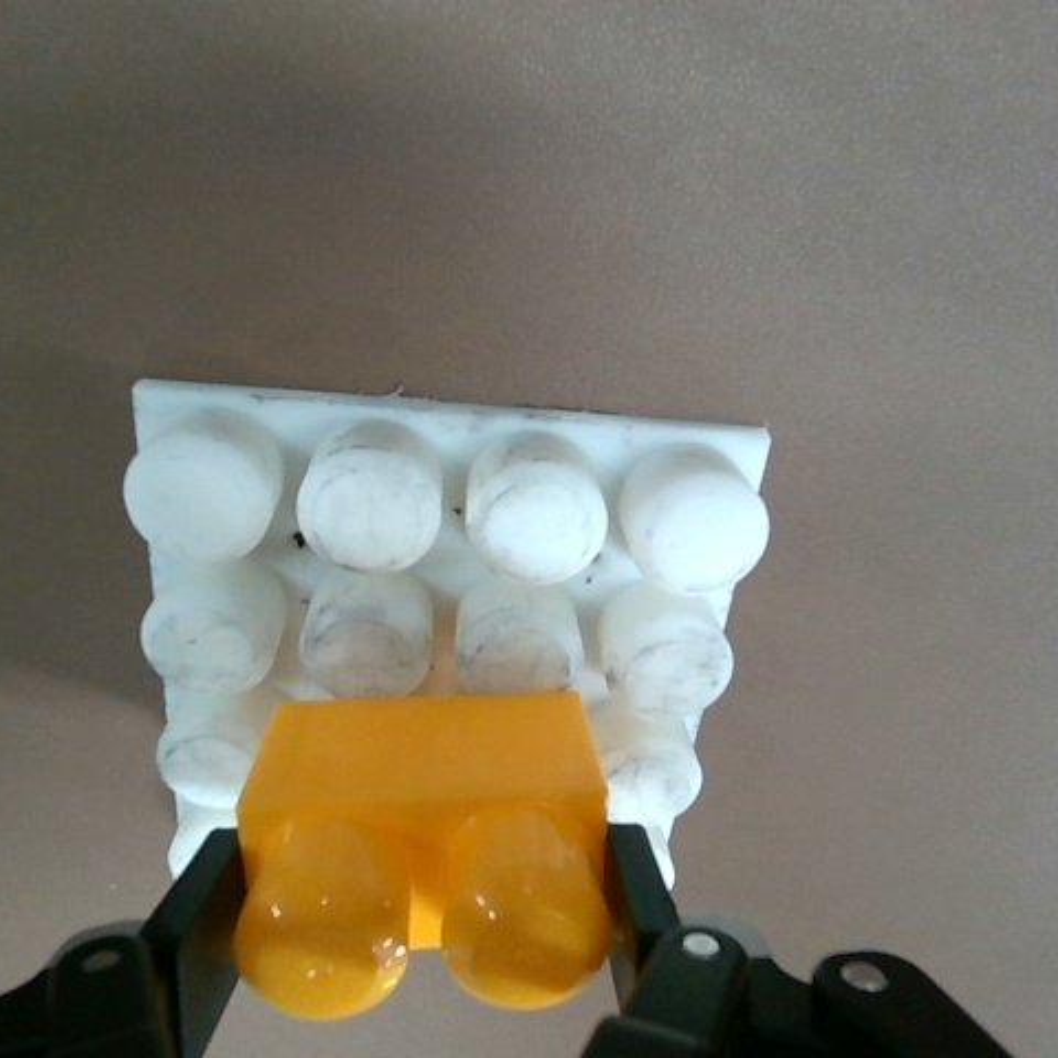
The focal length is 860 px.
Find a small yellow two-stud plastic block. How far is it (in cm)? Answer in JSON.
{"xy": [404, 825], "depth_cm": 14.4}
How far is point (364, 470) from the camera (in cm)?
15.9
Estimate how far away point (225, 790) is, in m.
0.19
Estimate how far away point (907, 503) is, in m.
0.19
